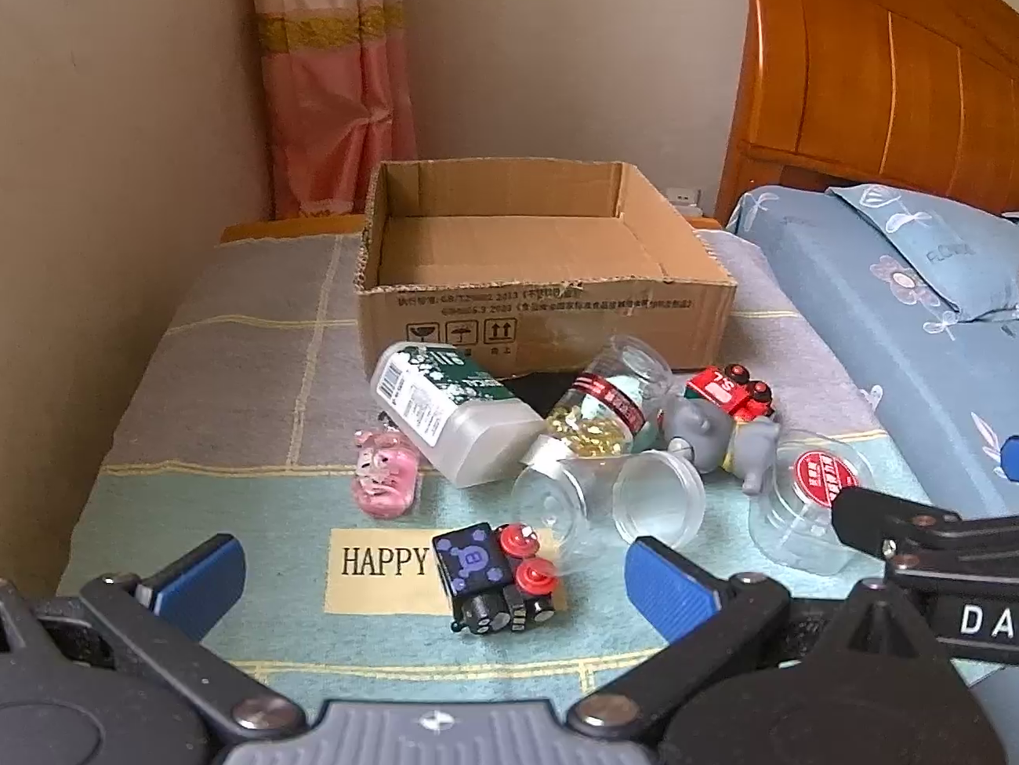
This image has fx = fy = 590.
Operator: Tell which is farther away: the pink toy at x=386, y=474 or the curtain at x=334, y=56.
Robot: The curtain
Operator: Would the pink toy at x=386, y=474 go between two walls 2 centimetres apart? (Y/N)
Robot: N
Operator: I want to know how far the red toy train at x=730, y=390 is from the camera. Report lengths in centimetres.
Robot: 34.8 centimetres
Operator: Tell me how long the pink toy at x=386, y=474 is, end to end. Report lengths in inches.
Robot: 2.1 inches
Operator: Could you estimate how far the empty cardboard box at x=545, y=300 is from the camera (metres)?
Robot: 0.351 metres
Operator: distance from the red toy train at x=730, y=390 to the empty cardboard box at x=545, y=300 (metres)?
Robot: 0.136 metres
